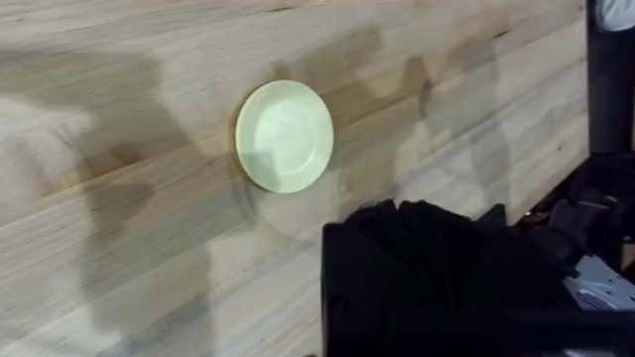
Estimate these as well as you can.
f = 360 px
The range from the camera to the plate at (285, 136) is 374 millimetres.
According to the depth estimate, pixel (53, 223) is 272 millimetres from the camera.
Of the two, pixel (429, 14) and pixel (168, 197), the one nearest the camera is pixel (168, 197).
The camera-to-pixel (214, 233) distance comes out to 346 millimetres.
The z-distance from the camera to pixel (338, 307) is 126 millimetres.
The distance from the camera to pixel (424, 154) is 509 millimetres.
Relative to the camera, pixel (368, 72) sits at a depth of 432 millimetres.
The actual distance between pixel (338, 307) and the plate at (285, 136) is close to 267 millimetres.
